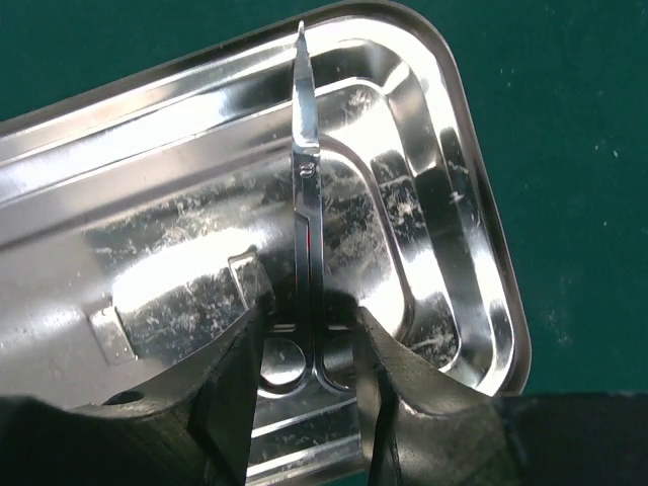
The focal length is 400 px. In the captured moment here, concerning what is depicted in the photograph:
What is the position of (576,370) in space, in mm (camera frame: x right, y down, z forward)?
(102, 51, 162)

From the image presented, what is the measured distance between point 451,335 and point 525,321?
0.094ft

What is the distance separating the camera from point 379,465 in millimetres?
76

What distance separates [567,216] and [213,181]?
0.136 m

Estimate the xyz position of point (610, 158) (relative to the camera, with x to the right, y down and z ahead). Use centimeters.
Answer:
(10.7, -3.4, 14.9)

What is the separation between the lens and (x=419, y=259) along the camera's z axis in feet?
0.494

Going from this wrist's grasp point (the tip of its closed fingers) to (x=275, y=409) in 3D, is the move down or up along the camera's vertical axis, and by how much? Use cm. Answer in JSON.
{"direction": "down", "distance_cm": 4.1}

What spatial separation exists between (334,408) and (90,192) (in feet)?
0.410

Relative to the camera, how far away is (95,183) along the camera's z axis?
14.5 cm

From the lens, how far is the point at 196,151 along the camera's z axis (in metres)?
0.144

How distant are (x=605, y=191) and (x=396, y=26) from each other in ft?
0.333

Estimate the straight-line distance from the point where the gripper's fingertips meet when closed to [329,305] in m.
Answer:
0.009

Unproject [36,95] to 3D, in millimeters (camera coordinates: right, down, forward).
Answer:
(-107, -55, 143)

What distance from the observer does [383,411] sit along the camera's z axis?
0.070 metres

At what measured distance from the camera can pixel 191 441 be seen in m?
0.063

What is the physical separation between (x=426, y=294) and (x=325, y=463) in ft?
0.270

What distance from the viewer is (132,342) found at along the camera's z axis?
0.153 m

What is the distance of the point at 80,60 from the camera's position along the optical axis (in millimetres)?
141

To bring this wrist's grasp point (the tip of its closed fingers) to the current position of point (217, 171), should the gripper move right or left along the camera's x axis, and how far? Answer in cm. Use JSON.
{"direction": "left", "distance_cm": 3.4}

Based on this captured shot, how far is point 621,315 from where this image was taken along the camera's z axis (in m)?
0.159

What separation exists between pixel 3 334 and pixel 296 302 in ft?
0.375

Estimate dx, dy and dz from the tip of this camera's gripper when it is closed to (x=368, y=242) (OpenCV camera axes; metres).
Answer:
(0.022, -0.026, 0.001)
